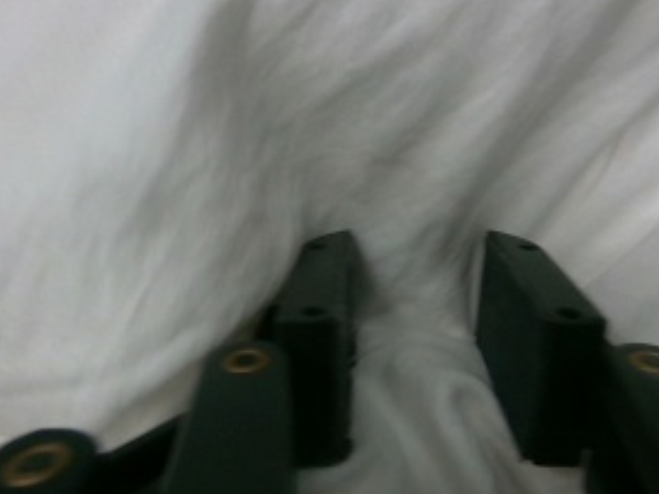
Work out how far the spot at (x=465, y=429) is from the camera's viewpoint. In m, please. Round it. 0.09 m
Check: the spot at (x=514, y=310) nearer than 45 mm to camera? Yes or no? No
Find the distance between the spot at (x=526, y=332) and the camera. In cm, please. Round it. 8 cm
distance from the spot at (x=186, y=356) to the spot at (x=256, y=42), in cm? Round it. 6 cm
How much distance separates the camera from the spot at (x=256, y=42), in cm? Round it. 10 cm
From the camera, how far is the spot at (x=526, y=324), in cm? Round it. 8 cm
